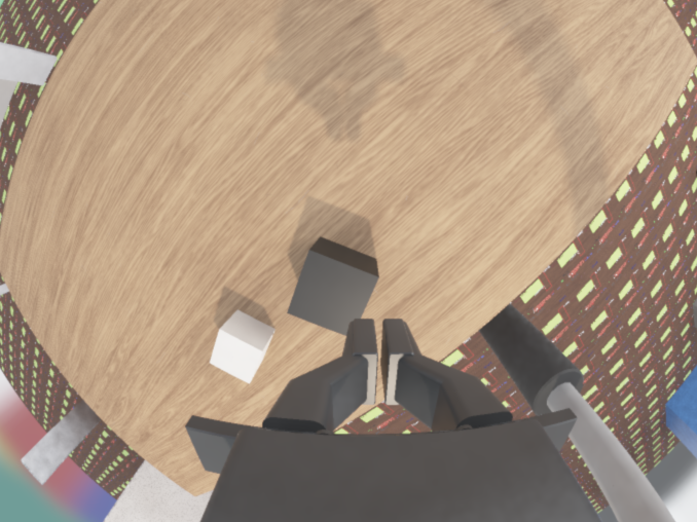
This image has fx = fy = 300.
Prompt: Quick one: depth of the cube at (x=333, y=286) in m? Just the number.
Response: 0.248

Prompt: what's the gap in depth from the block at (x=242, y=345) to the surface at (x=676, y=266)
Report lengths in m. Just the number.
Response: 0.737

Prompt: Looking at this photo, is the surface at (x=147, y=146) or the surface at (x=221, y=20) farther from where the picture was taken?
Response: surface at (x=147, y=146)

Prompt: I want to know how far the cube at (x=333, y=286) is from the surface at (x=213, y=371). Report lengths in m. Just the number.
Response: 0.237

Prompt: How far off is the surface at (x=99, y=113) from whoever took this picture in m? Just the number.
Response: 0.273

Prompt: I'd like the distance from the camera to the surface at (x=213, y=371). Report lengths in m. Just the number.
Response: 0.356

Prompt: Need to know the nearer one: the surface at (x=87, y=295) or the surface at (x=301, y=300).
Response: surface at (x=301, y=300)

